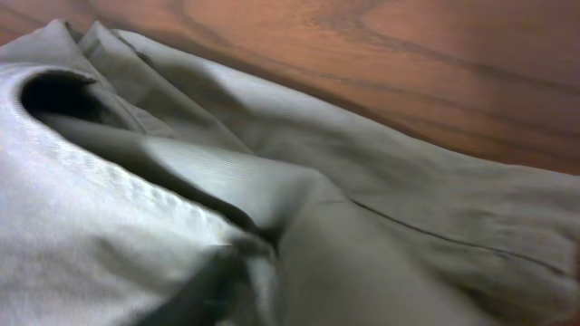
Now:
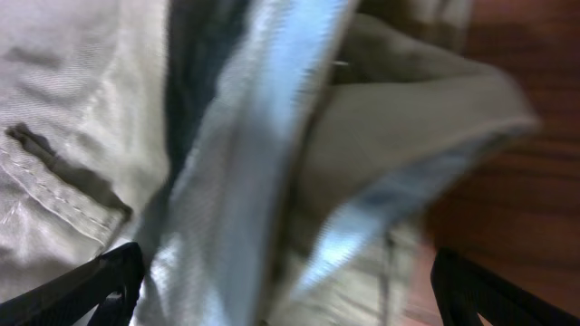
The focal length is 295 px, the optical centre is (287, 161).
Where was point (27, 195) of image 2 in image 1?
out of view
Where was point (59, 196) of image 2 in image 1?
out of view
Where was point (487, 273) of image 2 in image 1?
on the gripper
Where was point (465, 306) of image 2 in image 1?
on the gripper
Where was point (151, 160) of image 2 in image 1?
out of view
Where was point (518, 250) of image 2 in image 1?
out of view
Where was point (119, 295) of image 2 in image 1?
on the gripper
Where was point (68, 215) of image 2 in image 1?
out of view
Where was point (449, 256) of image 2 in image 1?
on the gripper
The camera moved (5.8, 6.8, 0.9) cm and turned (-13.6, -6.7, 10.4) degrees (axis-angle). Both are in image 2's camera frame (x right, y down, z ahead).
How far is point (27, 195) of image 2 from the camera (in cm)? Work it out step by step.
Same point in image 1: out of view, so can't triangulate
Depth by eye ~ 15.7 cm
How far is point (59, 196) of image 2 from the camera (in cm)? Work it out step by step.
Same point in image 1: out of view, so can't triangulate
Depth by eye ~ 15.1 cm
